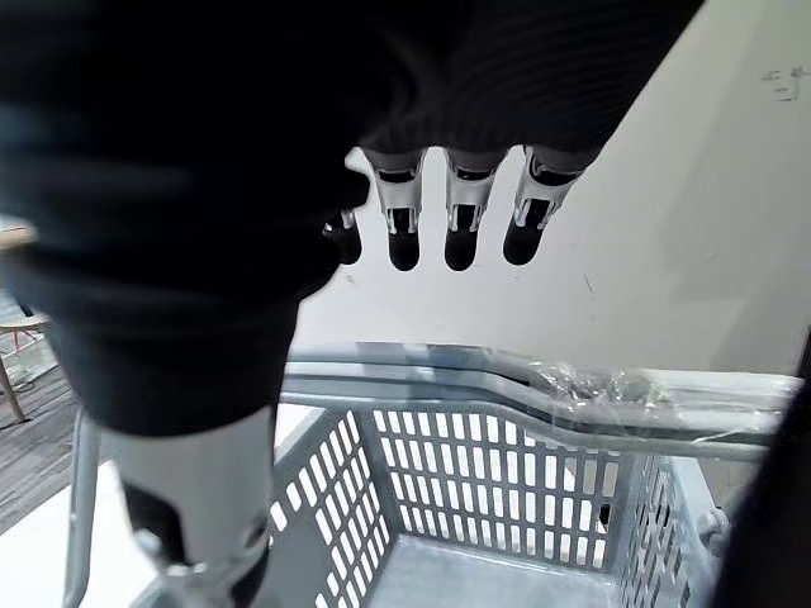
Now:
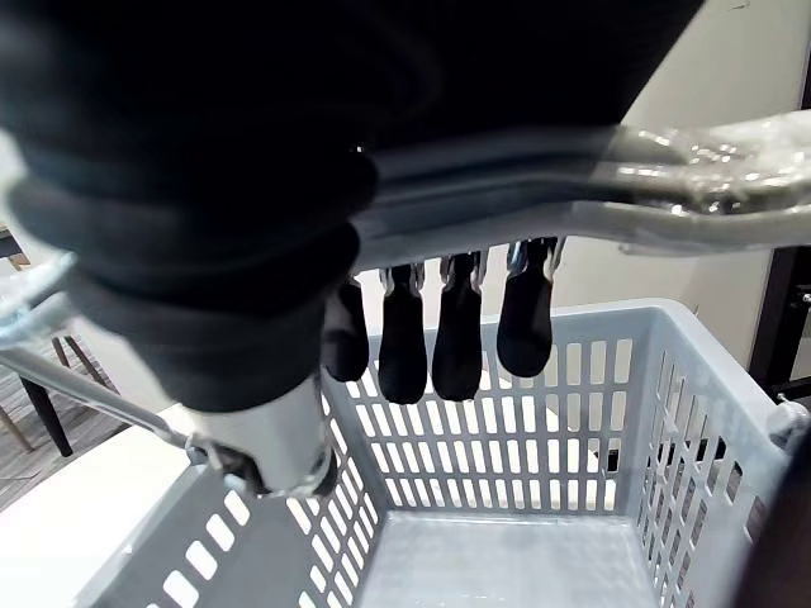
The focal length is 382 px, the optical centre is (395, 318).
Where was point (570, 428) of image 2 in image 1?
[566, 488]
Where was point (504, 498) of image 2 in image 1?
[503, 540]
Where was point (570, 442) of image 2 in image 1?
[566, 501]
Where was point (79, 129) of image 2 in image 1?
on the gripper
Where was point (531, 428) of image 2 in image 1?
[531, 482]
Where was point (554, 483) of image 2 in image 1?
[548, 534]
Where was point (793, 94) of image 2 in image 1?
out of view
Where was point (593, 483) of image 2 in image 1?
[584, 540]
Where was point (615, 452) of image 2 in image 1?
[605, 515]
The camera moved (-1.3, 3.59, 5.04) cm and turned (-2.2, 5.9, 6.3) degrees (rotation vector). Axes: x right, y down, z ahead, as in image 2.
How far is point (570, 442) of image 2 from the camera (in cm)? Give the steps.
Same point in image 1: (566, 501)
Lens distortion: small
With the camera's turn undone = (566, 501) rotated by (2.2, -5.9, -6.3) degrees = (535, 460)
Shift in x = 535 − 570 = -35 px
Pixels from centre = 535 − 395 = 140 px
Depth = (focal length × move right − pixels from centre × move ahead) / shift = (382 × (-1.3) − 140 × 5.04) / (-35) = (-496.6 − 705.6) / (-35) = -1202.2 / (-35) = 34.3 cm
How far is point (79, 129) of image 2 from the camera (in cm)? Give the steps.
Same point in image 1: it moves with the camera, so can't triangulate
Estimated depth ≈ 4.3 cm
